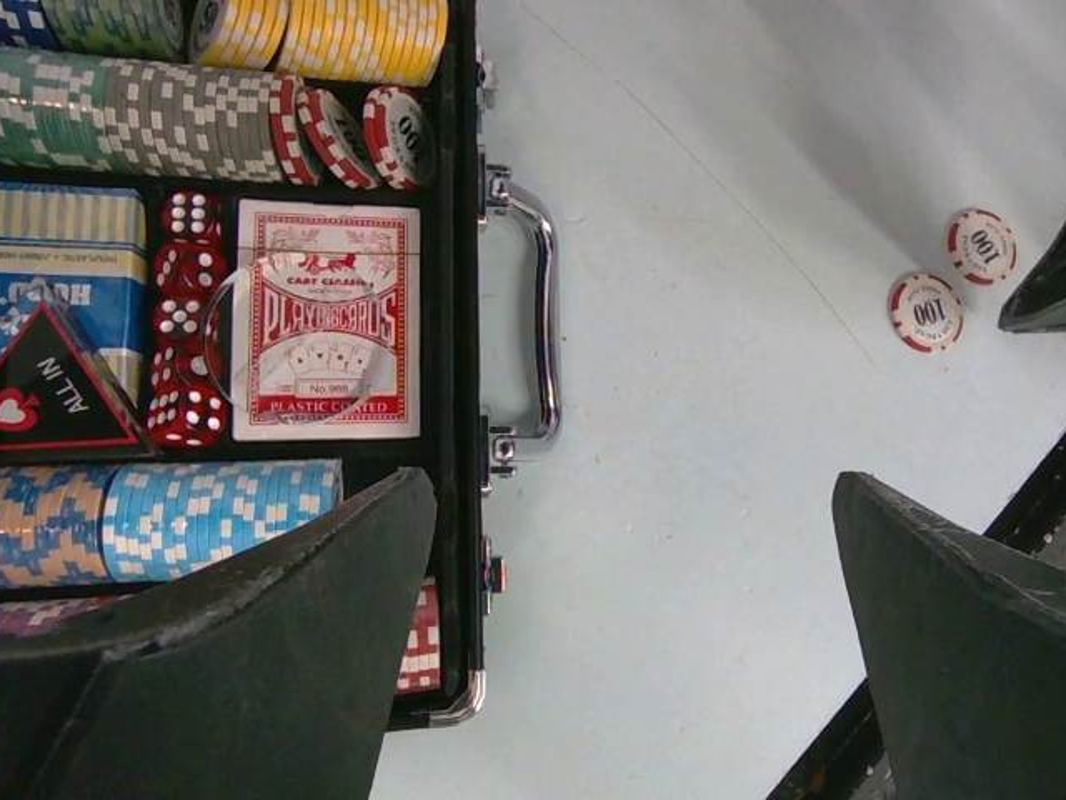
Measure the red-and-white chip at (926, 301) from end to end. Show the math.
Physical span ≈ 4.1 cm
Endpoints: (926, 274), (926, 352)
Span in the image = 352 - 274 = 78 px
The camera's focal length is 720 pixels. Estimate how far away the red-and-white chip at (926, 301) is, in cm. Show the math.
Depth = focal length * physical span / span in the image = 720 * 4.1 / 78 = 37.8 cm
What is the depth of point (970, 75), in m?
0.389
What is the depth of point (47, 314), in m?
0.237
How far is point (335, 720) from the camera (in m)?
0.102
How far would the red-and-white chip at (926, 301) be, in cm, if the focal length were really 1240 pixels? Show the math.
Depth = focal length * physical span / span in the image = 1240 * 4.1 / 78 = 65.2 cm
